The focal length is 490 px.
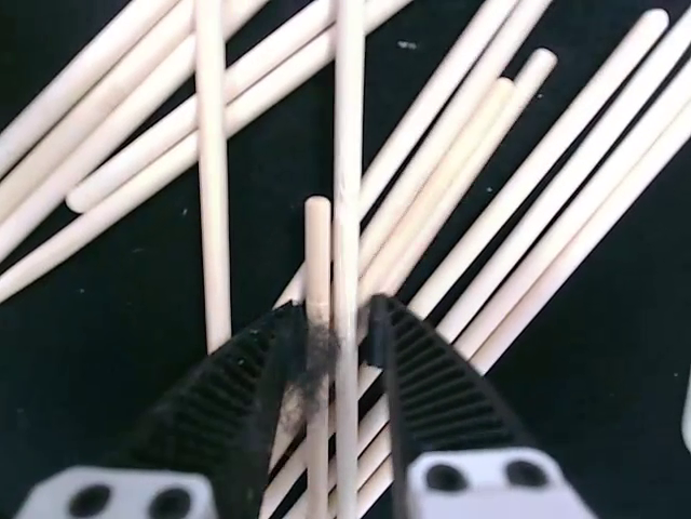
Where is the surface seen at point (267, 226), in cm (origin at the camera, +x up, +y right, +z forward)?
(0.6, -1.7, 11.6)

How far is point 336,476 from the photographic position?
0.139 metres

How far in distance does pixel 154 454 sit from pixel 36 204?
6.4 cm

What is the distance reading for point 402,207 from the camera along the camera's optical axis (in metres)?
0.116

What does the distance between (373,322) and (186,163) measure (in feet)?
0.184

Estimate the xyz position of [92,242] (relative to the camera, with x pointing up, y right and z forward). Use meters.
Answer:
(0.002, -0.058, 0.115)

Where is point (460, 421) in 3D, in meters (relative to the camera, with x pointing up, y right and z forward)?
(-0.030, 0.022, 0.089)

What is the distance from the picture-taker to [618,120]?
11.2 cm

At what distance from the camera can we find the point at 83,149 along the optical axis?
0.353 ft

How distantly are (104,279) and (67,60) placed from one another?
0.049m

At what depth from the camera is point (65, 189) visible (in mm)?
110

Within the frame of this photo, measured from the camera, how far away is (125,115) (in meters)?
0.106

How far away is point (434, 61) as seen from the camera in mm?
107

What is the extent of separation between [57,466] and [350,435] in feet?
0.263

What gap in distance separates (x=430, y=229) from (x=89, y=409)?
9.9cm

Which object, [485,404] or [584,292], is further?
[584,292]

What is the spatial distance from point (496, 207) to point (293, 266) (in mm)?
51

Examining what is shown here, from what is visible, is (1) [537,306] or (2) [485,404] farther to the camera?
(1) [537,306]

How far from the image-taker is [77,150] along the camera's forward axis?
0.353ft

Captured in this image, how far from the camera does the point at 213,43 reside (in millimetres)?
101
